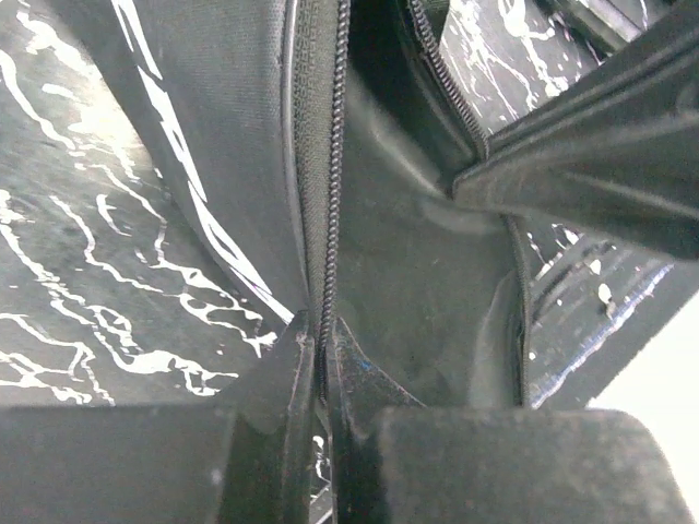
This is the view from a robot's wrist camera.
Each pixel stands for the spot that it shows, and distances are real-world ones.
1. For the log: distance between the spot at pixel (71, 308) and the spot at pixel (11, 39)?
14.9 cm.
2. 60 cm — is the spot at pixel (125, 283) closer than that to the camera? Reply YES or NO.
YES.
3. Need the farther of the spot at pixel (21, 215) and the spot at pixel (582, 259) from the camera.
The spot at pixel (582, 259).
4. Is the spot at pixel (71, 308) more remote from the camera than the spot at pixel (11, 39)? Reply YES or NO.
YES.
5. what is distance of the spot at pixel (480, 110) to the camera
35.0 cm.
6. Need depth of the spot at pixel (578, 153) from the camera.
13.9 cm.
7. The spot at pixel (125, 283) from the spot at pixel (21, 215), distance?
6.6 cm.
